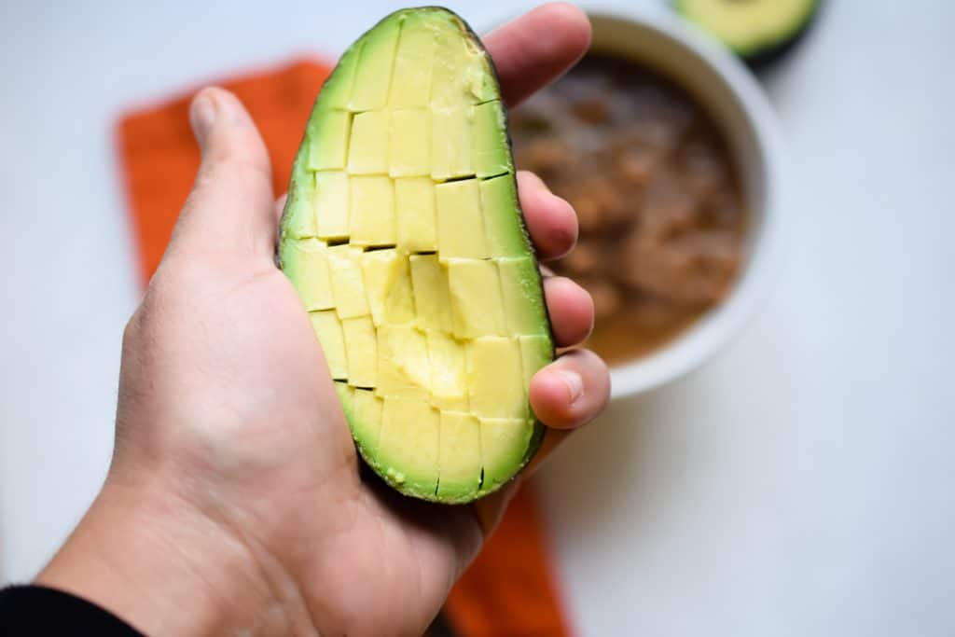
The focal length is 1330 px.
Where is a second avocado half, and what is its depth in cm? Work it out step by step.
Position in the image: (421, 259)
Edge pixels: (390, 18), (450, 500)
Size in the image = √((450 − 390)² + (500 − 18)²) = 486 px
Physical size ≈ 11.3 cm
Distance from the camera = focal length × physical size ÷ size in the image = 1330 × 11.3 ÷ 486 = 30.9 cm
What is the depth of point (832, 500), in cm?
43.4
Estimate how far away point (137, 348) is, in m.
0.319
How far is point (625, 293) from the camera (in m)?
0.418
